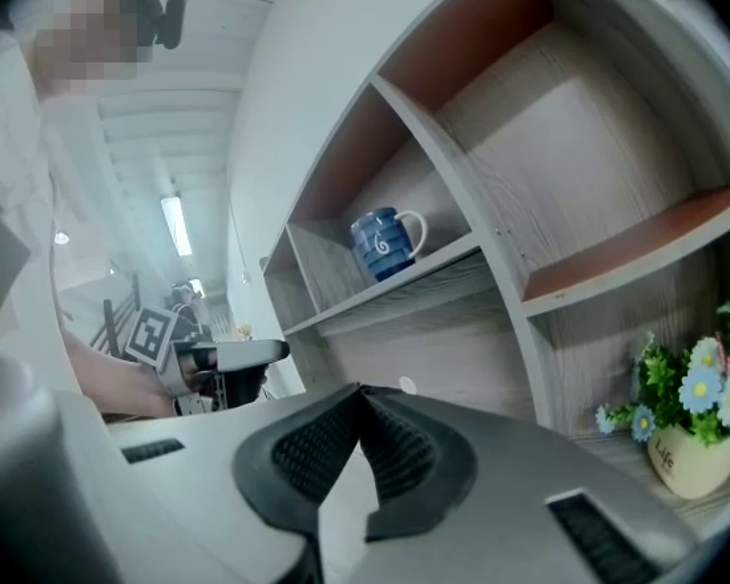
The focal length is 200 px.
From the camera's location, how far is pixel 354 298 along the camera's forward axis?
0.934 ft

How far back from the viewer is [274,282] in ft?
2.112

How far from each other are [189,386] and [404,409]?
21.5 cm

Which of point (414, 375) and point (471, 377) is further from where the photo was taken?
point (414, 375)

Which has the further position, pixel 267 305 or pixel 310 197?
pixel 267 305

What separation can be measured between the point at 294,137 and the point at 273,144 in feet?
0.699

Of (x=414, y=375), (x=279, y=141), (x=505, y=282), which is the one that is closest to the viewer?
(x=505, y=282)

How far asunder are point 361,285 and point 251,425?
0.405 meters

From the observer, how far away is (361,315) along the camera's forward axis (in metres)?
0.481

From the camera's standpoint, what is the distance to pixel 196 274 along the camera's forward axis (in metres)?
2.630

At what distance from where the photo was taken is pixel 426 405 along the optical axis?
0.252 feet

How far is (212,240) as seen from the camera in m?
2.248

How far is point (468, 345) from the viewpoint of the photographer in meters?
0.309

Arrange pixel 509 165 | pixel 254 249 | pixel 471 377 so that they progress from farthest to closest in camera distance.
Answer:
pixel 254 249, pixel 471 377, pixel 509 165

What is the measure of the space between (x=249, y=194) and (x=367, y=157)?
1.117 meters

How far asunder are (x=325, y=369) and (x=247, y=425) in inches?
25.64

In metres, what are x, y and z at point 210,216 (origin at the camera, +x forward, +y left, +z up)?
(1.959, 1.878, 0.913)

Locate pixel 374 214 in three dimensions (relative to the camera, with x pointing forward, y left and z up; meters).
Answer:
(0.260, -0.013, 0.105)

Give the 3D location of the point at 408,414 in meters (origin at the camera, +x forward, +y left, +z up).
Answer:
(0.070, -0.017, -0.047)

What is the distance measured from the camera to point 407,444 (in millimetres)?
64

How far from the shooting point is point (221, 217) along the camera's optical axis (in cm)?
202.2

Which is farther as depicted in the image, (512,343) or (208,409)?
(512,343)

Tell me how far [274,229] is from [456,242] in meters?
0.880
